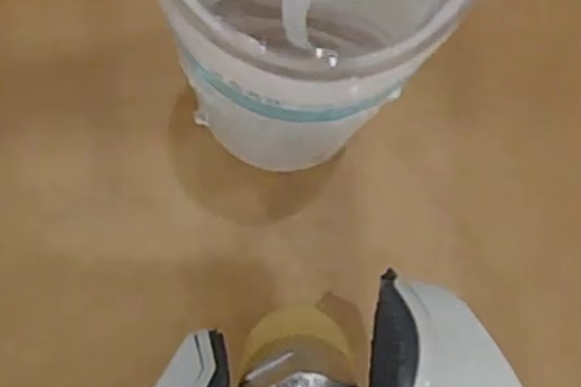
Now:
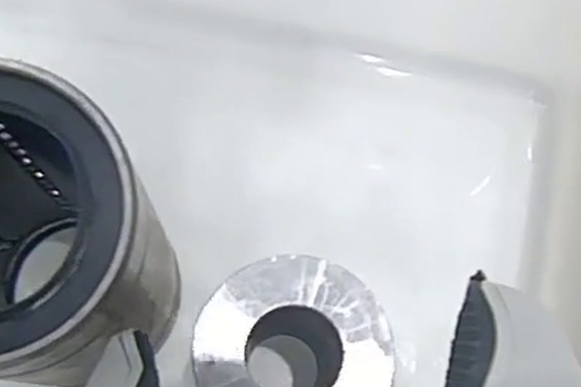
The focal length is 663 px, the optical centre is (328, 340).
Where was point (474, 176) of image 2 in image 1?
out of view
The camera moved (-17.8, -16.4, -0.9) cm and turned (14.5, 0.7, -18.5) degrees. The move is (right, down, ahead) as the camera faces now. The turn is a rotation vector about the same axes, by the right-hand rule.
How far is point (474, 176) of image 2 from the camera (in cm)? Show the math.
In image 1: out of view, so can't triangulate
Estimated depth ~ 18.6 cm
